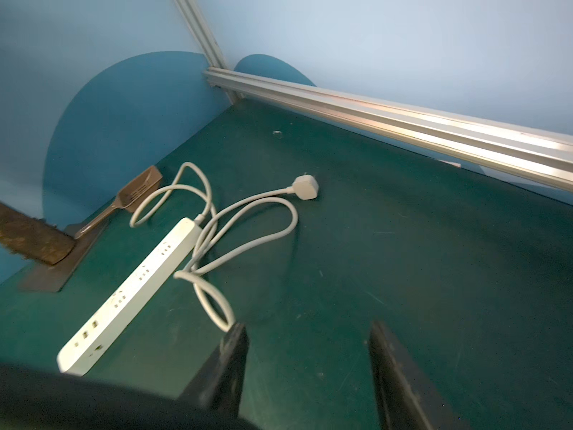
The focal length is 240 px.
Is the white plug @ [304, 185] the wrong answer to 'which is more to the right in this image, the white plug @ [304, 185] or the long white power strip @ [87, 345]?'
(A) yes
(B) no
(B)
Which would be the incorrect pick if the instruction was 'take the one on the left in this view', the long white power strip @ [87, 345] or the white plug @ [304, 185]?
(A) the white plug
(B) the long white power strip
(A)
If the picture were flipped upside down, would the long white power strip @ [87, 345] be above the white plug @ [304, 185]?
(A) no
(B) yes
(B)
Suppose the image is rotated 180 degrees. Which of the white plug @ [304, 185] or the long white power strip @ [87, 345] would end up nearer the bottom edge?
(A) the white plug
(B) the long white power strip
(A)
